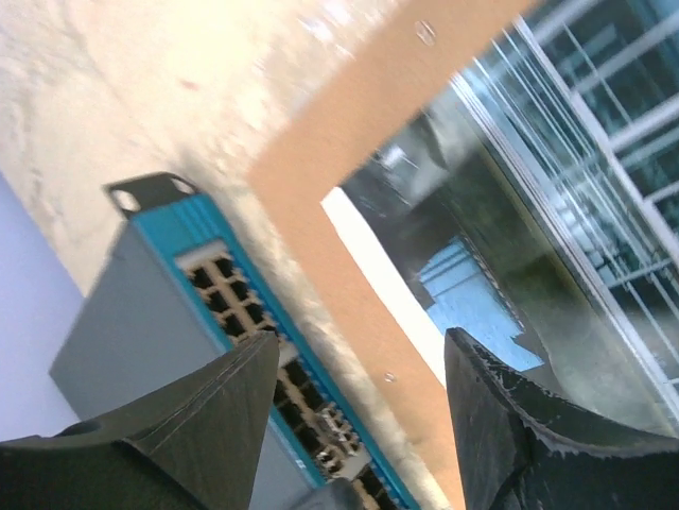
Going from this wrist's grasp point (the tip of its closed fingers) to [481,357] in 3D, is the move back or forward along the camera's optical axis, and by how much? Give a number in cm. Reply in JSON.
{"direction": "back", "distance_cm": 3.9}

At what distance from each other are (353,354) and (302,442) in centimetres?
4.8

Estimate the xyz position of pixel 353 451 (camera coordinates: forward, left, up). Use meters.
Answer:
(0.232, -0.008, -0.100)

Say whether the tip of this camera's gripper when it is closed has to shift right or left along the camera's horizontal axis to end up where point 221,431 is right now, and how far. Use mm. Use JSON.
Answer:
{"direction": "left", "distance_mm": 31}

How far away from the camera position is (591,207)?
0.412ft

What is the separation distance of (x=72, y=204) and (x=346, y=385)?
26.6 centimetres

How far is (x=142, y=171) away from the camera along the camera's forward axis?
0.284 m

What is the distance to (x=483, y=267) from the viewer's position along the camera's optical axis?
15.6 cm

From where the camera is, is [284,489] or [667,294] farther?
[284,489]

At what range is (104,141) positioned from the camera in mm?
299

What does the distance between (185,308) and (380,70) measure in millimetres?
140

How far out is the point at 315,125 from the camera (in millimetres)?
184

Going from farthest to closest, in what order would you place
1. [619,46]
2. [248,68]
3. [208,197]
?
[208,197] > [248,68] > [619,46]

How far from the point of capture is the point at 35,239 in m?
0.480

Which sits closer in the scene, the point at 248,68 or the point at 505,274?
the point at 505,274

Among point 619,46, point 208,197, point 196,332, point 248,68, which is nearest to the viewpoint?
point 619,46

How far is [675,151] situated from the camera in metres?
0.108

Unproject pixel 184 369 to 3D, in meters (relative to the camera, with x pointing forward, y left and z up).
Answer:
(0.250, 0.082, -0.061)

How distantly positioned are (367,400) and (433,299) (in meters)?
0.083

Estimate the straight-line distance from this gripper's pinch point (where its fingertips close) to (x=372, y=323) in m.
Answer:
0.057

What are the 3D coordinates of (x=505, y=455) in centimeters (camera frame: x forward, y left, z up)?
(7.5, -2.8, -3.4)

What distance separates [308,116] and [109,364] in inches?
9.28

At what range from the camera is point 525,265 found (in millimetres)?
145

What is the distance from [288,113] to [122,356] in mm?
199

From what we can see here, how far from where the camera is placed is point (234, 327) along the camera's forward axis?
0.754 ft

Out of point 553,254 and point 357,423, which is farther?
point 357,423

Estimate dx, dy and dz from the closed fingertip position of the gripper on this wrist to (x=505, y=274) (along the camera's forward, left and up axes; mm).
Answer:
(4, -50, 20)
